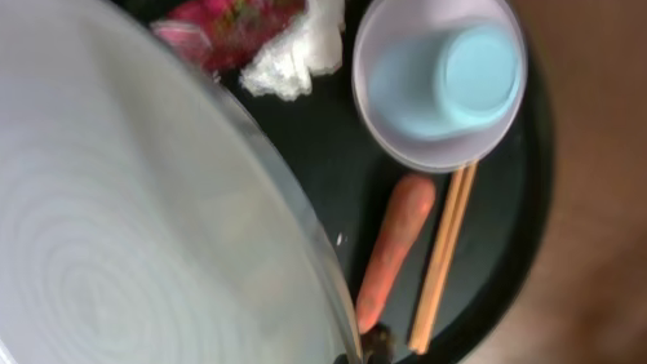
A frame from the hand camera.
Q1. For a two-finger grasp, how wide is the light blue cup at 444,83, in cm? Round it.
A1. I'd say 6 cm.

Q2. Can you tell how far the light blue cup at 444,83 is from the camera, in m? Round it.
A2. About 0.22 m from the camera.

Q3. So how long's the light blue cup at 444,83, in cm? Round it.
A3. 9 cm.

